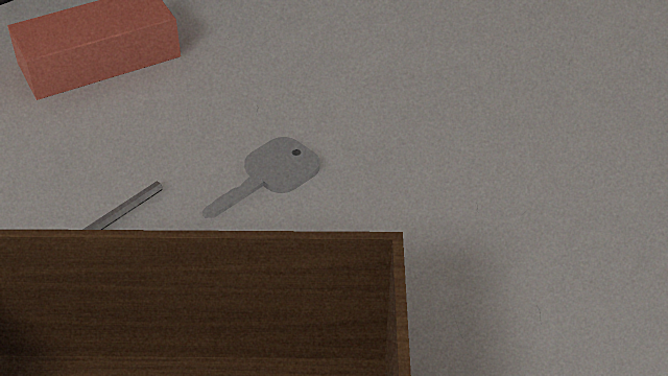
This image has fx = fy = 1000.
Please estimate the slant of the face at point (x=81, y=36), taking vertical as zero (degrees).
90 deg
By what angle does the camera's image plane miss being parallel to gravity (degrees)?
44 deg
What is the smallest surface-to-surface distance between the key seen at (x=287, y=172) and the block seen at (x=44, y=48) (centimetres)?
8.1 centimetres
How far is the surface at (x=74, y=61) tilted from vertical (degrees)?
0 deg
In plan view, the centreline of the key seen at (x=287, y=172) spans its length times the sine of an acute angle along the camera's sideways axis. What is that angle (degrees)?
45 deg
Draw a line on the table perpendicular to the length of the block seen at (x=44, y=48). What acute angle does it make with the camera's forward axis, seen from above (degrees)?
28 deg
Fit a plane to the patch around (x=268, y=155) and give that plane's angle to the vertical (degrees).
90 deg
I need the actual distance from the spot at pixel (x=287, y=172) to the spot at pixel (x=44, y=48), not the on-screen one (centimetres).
13.1 centimetres
